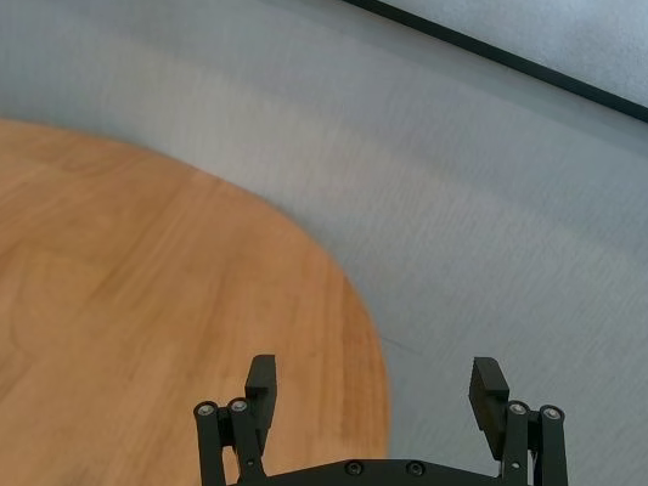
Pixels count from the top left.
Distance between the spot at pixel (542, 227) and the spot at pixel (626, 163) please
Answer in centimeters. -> 10.1 cm.
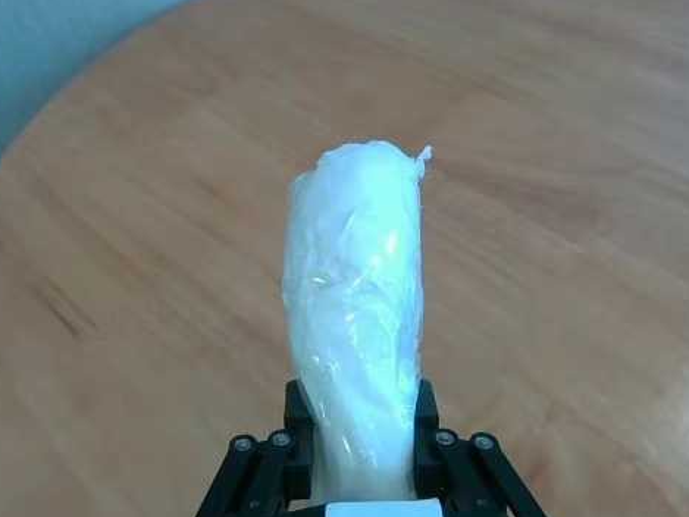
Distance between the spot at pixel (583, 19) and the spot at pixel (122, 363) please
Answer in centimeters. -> 36.9 cm.
